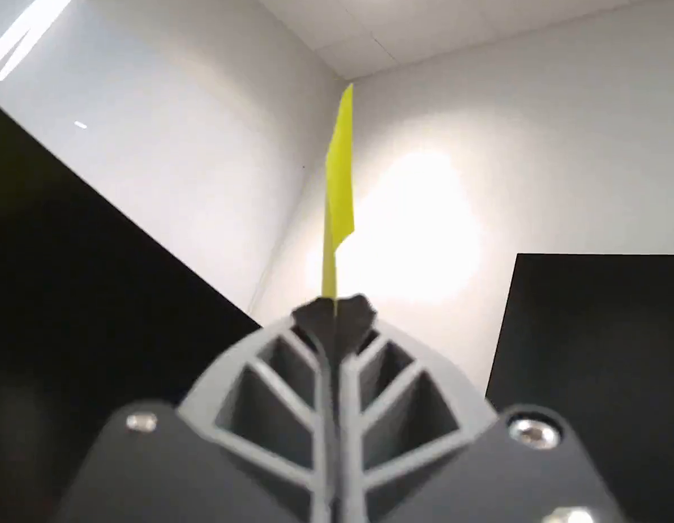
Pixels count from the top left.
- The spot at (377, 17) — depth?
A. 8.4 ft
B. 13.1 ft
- A.
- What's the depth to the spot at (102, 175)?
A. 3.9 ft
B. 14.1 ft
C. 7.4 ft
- C.
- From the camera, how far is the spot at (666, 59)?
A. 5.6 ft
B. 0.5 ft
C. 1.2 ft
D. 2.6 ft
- A.
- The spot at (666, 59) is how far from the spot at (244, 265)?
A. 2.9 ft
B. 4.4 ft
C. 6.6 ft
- C.
